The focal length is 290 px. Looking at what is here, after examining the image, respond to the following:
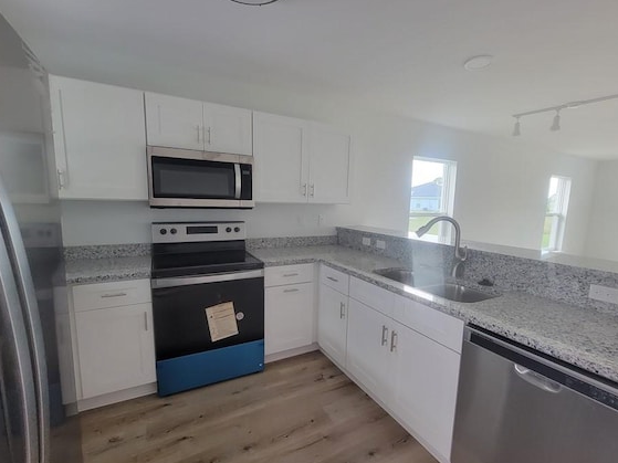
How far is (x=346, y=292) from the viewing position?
7.05ft

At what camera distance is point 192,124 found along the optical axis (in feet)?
7.16

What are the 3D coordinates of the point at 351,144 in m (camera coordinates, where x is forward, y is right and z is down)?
(2.85, 0.41, -0.84)

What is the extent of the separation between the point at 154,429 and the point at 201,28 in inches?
95.6

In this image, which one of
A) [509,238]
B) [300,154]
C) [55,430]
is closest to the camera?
[55,430]

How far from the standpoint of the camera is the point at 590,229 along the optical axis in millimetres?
6298

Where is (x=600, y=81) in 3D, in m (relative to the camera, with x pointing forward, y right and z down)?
(2.36, 2.35, -1.20)

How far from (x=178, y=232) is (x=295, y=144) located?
1.22m

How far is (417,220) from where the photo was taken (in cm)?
405

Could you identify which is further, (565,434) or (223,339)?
(223,339)

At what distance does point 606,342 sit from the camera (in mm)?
1029

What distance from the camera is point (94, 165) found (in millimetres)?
1958

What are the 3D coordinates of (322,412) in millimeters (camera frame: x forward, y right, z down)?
(1881, 88, 1189)

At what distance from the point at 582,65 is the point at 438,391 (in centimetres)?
249

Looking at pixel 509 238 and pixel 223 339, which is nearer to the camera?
pixel 223 339

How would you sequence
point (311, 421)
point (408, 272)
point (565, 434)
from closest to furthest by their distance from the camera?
1. point (565, 434)
2. point (311, 421)
3. point (408, 272)

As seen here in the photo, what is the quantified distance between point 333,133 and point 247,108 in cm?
79

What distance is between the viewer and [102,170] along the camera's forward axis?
1978mm

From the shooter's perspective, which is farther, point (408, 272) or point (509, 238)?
point (509, 238)

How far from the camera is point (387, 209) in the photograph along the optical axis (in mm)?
3658

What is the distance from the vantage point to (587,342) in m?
1.03

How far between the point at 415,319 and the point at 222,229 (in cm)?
168

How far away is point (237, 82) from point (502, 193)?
14.1ft
